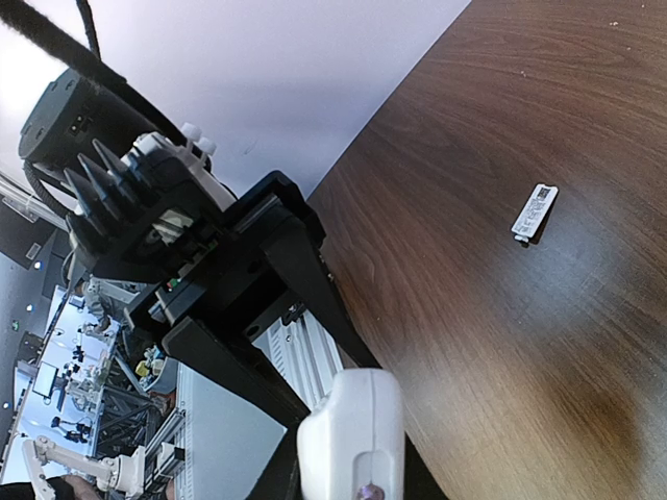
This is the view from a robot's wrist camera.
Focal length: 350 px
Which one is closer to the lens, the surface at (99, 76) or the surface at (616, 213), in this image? the surface at (99, 76)
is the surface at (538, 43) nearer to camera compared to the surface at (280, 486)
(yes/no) no
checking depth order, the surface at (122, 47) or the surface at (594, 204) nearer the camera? the surface at (594, 204)
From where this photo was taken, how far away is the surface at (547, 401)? approximately 20.7cm
